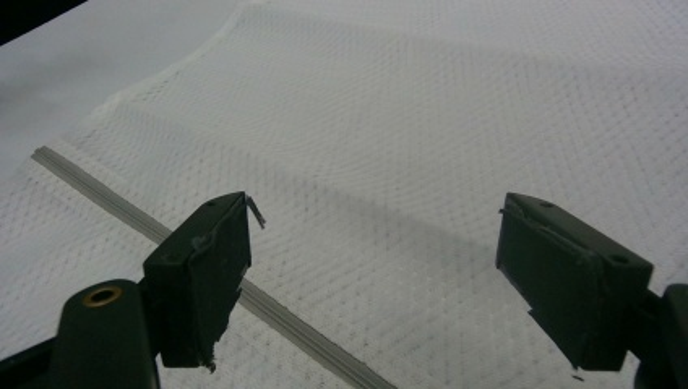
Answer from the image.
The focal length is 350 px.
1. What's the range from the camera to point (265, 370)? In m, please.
0.148 m.
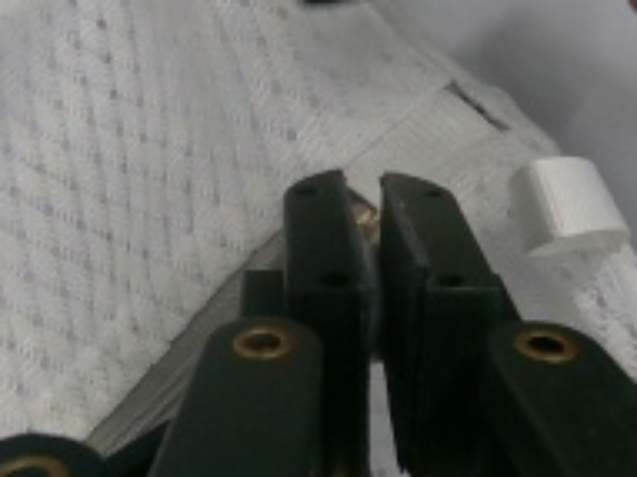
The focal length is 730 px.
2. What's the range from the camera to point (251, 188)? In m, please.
0.168 m.
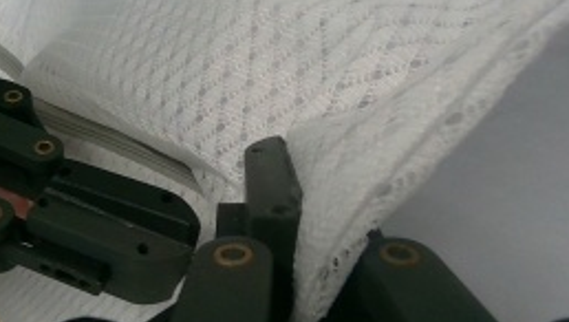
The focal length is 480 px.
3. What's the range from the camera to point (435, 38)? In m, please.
0.109 m.
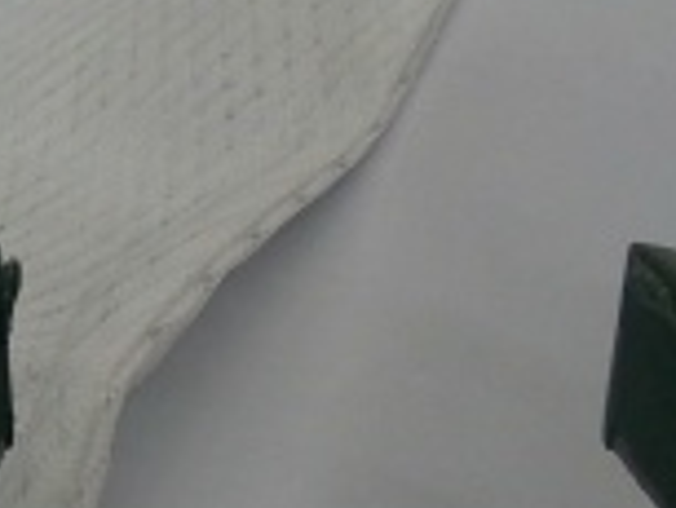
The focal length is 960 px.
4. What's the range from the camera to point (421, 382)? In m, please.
0.173 m.
